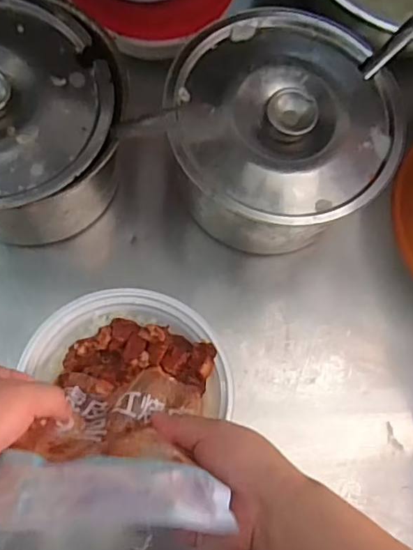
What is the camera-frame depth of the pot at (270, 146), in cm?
47.8
